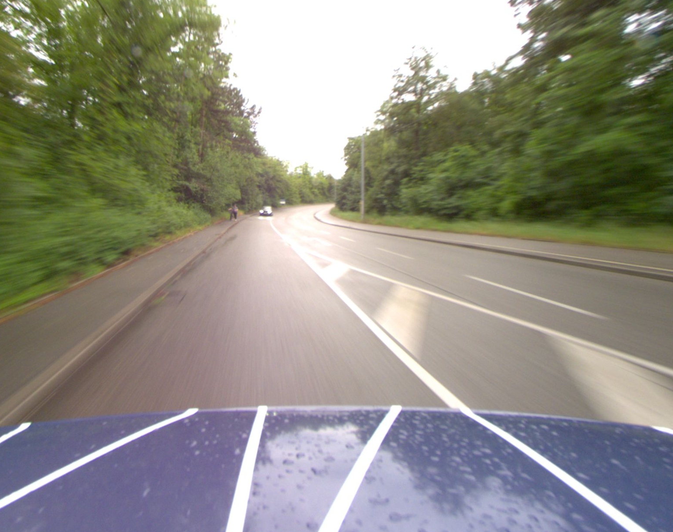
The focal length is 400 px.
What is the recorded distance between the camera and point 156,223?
1292 centimetres

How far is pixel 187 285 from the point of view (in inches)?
315

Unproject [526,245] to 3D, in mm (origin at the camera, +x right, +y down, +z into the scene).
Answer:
(6662, -891, 15972)

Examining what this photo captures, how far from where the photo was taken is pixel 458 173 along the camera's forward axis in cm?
2487

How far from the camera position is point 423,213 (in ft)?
100

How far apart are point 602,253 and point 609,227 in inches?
86.8

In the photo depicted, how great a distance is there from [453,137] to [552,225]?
17.5 m

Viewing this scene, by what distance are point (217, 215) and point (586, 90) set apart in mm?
28034

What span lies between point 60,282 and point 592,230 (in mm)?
17343

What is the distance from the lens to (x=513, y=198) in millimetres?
20315

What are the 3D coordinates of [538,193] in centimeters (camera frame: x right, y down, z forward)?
(872, -337, 1934)

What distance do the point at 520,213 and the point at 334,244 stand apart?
362 inches

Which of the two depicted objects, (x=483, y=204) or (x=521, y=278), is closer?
(x=521, y=278)

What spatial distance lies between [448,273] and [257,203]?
2437 inches

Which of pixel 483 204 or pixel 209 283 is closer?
pixel 209 283

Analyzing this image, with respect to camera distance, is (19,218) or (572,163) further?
(572,163)

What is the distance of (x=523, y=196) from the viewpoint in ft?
65.0

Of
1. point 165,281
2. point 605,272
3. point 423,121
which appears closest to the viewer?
point 165,281

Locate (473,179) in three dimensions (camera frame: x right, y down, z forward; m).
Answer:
(7.42, -4.97, 23.42)

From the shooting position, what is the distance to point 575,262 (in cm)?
1130

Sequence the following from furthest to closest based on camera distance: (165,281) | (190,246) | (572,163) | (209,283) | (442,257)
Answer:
(572,163)
(190,246)
(442,257)
(209,283)
(165,281)

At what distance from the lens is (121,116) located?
12675 mm

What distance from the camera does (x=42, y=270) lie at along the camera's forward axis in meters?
5.49
